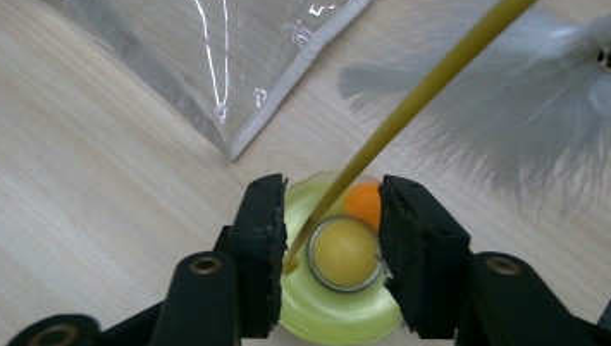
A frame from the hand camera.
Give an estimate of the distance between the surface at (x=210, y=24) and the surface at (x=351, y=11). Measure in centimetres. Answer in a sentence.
As the crow flies, the surface at (x=210, y=24) to the surface at (x=351, y=11) is 9.7 cm.
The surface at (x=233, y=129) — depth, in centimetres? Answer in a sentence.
Along the camera's viewing axis, the surface at (x=233, y=129) is 24.2 cm out.
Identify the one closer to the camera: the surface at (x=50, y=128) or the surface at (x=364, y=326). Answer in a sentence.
Of the surface at (x=50, y=128) and the surface at (x=364, y=326), the lower depth value goes to the surface at (x=364, y=326).
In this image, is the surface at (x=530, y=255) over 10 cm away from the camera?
Yes.
